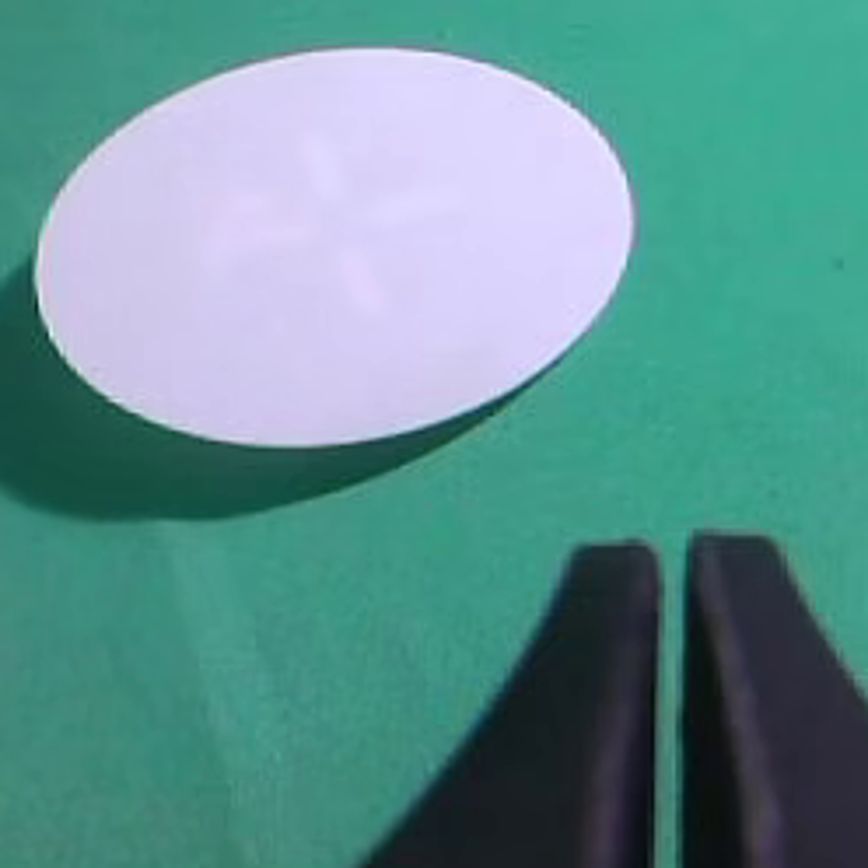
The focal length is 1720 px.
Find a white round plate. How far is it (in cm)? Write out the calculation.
Location: (341, 243)
Edge pixels: (40, 248), (628, 248)
Apparent size = 628 - 40 = 588 px
Real size: about 11.9 cm
Distance from the camera = focal length * real size / apparent size = 1720 * 11.9 / 588 = 34.8 cm
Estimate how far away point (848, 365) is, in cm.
31.2
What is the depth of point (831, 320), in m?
0.322
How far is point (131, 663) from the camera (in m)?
0.286
